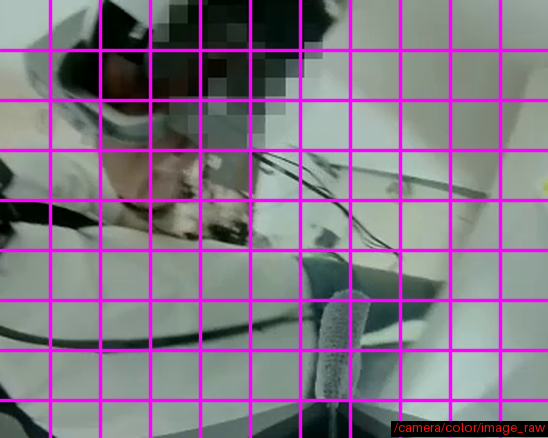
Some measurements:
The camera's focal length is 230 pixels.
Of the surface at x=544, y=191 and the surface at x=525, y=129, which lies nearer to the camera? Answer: Going with the surface at x=544, y=191.
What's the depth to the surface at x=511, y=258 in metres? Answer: Around 0.151 meters.
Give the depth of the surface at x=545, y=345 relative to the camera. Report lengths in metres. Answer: Roughly 0.098 meters from the viewpoint.
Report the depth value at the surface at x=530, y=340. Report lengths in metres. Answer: The surface at x=530, y=340 sits about 0.111 meters away.
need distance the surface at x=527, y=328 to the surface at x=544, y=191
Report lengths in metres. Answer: It's about 0.137 meters.
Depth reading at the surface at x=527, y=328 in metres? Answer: Maybe 0.117 meters.
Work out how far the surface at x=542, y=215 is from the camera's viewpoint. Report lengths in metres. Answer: Its depth is about 0.137 meters.
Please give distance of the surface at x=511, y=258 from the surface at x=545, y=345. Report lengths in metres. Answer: The distance is about 0.090 meters.
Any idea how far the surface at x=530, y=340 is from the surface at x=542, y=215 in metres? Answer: I'd say 0.123 meters.
